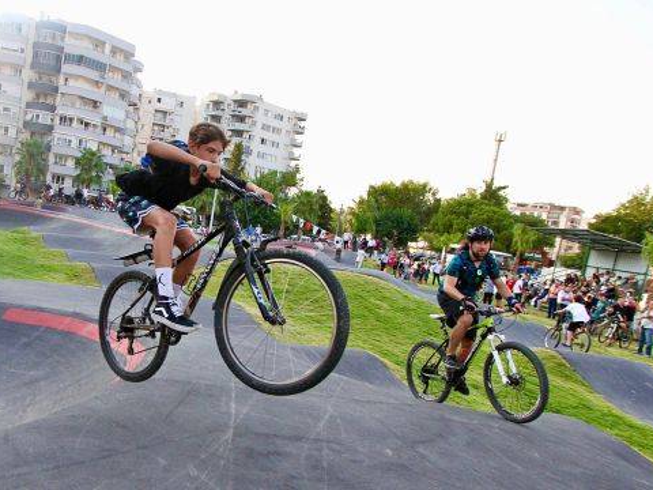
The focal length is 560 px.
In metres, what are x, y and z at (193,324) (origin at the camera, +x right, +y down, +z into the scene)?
(-0.98, 0.59, 4.18)

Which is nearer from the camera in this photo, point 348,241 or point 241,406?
point 241,406

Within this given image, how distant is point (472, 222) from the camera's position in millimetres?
74716

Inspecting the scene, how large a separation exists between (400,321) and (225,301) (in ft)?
36.7

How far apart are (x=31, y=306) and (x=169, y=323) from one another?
15.9ft

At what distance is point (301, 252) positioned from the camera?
3.87m

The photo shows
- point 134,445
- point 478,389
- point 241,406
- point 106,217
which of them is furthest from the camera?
point 106,217

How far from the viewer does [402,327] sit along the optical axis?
1450cm

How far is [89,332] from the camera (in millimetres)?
6983

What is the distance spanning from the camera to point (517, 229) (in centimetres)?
4899

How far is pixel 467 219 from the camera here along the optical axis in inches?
3006

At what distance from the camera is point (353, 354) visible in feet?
28.8

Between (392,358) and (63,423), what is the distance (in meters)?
8.09

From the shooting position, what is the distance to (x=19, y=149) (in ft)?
266

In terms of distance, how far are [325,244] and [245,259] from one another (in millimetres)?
65697

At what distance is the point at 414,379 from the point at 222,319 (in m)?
4.22

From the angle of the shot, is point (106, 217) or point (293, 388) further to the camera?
point (106, 217)

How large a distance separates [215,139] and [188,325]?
1.49 meters

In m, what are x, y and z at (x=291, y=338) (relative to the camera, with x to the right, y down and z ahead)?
(-0.26, 0.70, 4.22)

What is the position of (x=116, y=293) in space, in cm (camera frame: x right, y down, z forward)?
(-195, 45, 527)

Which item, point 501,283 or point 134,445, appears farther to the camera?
point 501,283

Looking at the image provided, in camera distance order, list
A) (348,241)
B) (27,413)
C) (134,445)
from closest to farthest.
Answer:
(134,445) < (27,413) < (348,241)

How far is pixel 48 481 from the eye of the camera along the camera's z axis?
9.80 feet
